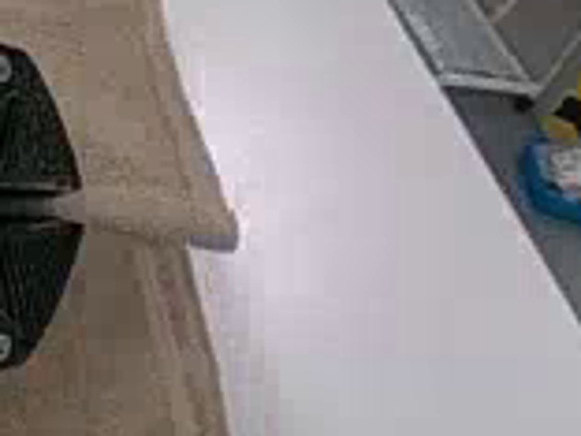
* **measured depth of pixel x=400, y=311:** 0.391 metres.
* **pixel x=422, y=162 depth value:** 0.478 metres.
* **pixel x=504, y=221 range from camera:** 0.477 metres.
